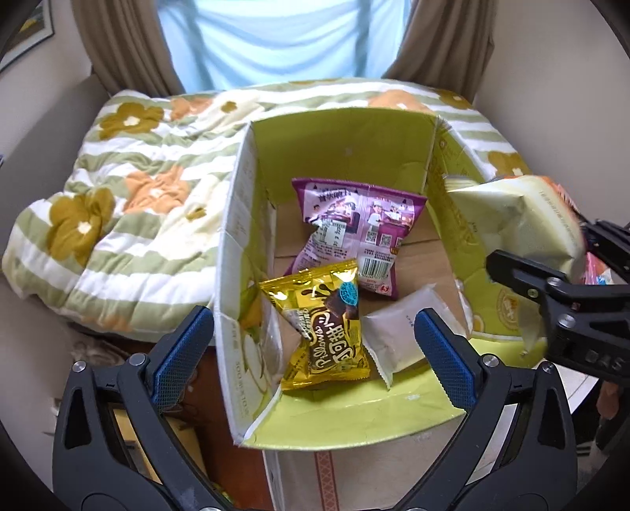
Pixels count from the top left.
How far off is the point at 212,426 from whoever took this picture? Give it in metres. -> 0.672 metres
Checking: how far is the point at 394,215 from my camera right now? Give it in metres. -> 0.243 metres
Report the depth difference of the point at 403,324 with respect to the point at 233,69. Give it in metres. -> -0.781 metres
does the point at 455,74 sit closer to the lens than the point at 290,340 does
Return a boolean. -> False
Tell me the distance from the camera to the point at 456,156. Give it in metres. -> 0.261 metres
